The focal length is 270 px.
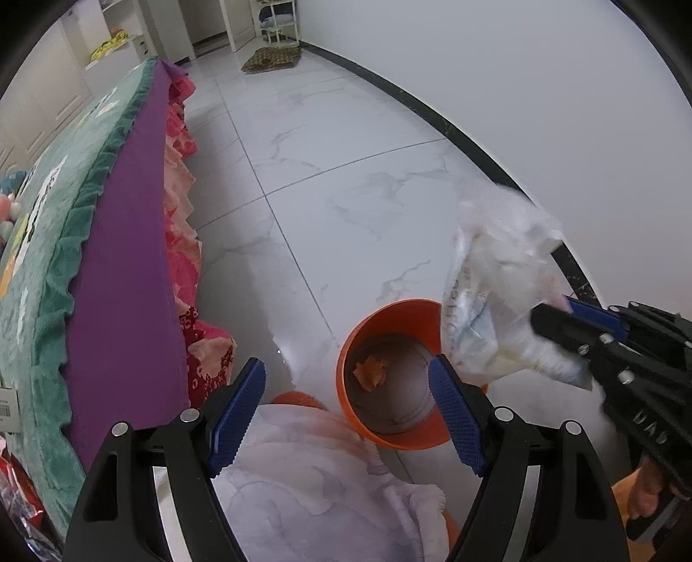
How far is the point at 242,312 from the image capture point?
2.158 feet

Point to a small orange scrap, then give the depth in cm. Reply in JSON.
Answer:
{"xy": [370, 368], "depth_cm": 53.4}

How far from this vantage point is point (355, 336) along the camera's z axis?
36.5 cm

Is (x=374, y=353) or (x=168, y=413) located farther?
(x=374, y=353)

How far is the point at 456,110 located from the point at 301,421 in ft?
3.68

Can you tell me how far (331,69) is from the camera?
122.2cm

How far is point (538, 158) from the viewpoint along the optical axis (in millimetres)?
592

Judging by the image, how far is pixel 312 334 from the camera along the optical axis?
63.6 cm

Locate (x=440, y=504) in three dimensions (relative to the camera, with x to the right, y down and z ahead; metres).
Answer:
(0.099, 0.216, 0.201)

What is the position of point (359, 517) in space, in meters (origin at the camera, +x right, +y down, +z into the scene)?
(0.013, 0.194, 0.175)

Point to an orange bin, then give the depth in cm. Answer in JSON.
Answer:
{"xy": [392, 376], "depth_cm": 53.8}

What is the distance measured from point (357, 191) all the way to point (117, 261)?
71.5 cm

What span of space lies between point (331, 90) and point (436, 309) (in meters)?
1.33

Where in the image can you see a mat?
(270,59)

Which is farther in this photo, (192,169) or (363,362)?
(192,169)

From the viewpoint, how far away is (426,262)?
2.306 ft

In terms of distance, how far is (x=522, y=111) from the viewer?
53.8 cm

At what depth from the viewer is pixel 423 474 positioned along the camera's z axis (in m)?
0.51

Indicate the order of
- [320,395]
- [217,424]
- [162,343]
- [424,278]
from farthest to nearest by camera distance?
[424,278] → [320,395] → [162,343] → [217,424]

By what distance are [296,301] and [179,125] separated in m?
0.74
